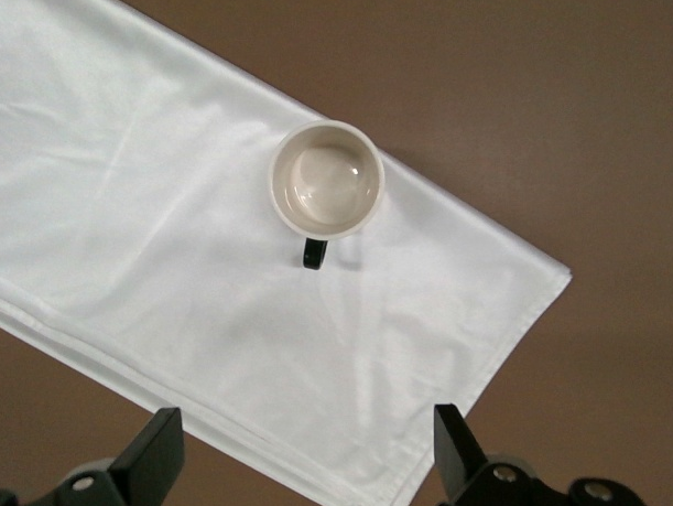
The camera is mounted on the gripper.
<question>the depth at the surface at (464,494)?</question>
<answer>99 millimetres</answer>
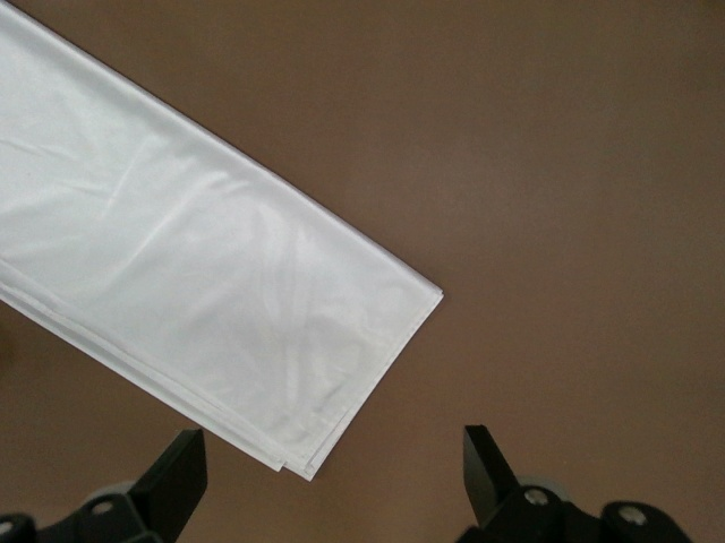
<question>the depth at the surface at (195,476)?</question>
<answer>143 millimetres</answer>
